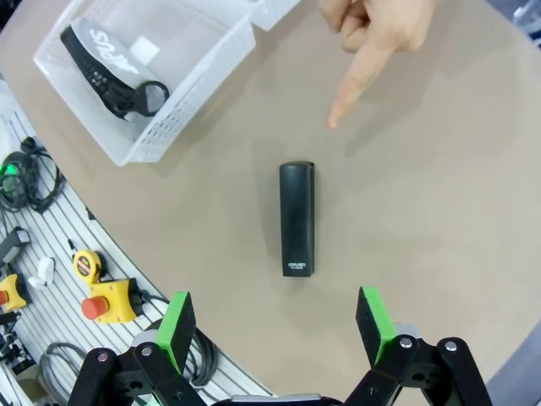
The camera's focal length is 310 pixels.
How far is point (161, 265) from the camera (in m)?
0.361
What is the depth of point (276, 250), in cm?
33.6
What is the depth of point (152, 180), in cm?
36.4
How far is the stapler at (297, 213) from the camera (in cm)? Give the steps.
Physical size ≈ 11.2 cm
Edges: (297, 161), (297, 277)
Apparent size = 277 - 161 = 116 px
Distance = focal length · physical size / apparent size = 310 · 11.2 / 116 = 29.9 cm
